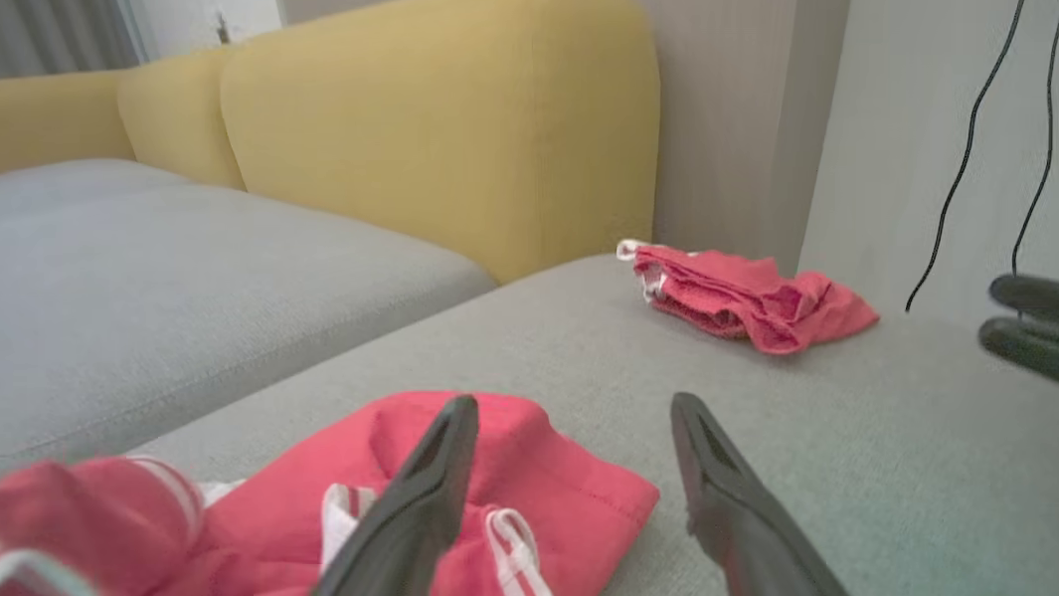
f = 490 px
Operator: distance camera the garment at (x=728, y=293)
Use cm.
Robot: Roughly 33.9 cm.
